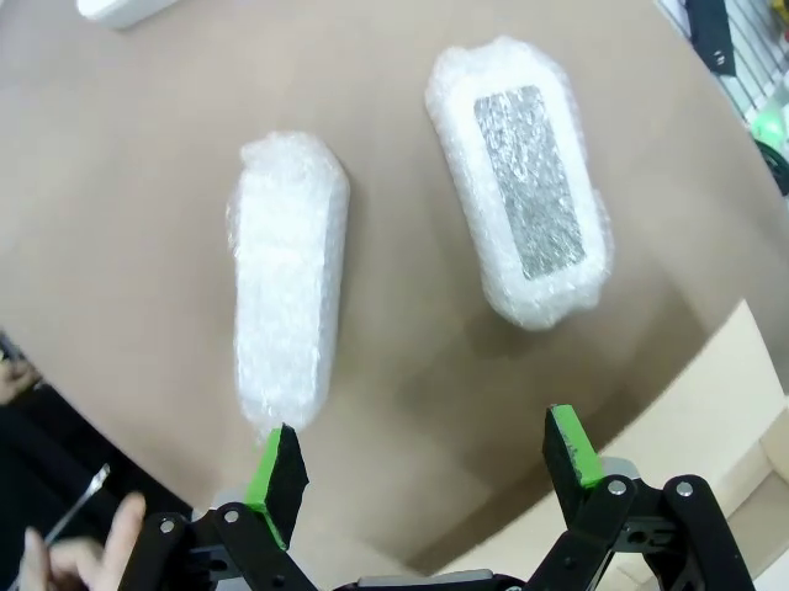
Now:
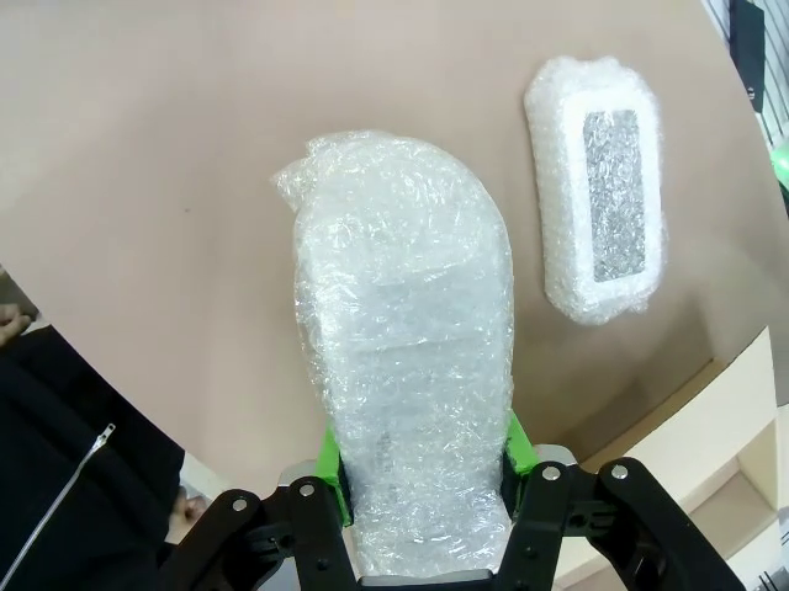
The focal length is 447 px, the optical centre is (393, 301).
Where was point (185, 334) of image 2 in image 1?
[148, 376]
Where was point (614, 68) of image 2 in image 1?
[504, 46]
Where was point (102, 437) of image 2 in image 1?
[98, 479]
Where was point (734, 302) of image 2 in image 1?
[724, 283]
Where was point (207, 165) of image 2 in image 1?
[143, 217]
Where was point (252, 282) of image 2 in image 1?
[196, 322]
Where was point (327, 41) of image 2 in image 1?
[228, 85]
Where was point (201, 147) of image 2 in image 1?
[136, 201]
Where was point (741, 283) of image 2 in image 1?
[729, 261]
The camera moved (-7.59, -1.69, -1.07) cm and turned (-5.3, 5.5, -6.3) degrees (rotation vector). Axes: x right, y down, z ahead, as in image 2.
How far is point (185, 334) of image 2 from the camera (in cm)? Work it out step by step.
Match in image 1: (148, 376)
Lens distortion: too large to triangulate
Depth: about 32.3 cm
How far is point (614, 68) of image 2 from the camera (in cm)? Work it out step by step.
Match in image 1: (504, 46)
Lens distortion: too large to triangulate
Depth: about 22.5 cm
